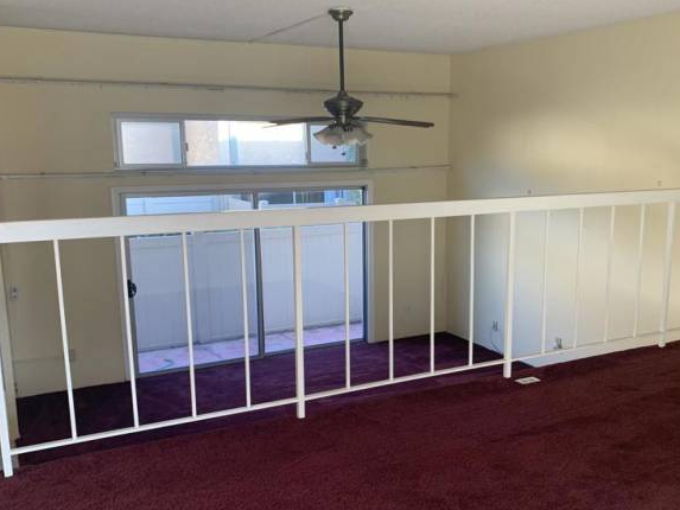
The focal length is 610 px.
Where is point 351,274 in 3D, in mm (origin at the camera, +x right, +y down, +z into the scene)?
(155, 244, 7639)

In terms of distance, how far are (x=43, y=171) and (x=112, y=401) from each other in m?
2.25

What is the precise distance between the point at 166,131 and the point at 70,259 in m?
1.56

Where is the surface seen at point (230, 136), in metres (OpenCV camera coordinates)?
(-1.15, -1.25, 6.63)

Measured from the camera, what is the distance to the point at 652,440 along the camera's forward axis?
225 cm

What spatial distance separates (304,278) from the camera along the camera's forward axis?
7279 millimetres

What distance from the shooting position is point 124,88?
6083 mm

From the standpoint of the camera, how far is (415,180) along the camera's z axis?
753 centimetres

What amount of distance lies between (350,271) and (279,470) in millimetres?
5345

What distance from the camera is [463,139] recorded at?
24.0 feet

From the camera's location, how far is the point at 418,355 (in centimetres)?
722

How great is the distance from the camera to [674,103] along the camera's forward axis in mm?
4630

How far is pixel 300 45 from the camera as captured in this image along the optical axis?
261 inches

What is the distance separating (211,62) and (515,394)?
4.93 meters

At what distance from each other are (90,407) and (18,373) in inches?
29.5

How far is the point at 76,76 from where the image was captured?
5904mm

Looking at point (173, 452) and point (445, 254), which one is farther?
point (445, 254)

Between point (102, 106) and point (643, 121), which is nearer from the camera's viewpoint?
point (643, 121)

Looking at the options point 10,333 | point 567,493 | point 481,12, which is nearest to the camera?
point 567,493

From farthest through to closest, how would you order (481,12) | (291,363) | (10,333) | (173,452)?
(291,363) → (10,333) → (481,12) → (173,452)

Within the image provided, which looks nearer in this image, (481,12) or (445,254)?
(481,12)

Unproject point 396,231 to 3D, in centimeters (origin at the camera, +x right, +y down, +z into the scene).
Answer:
(72, -29, 762)

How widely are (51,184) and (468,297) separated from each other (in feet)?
15.1
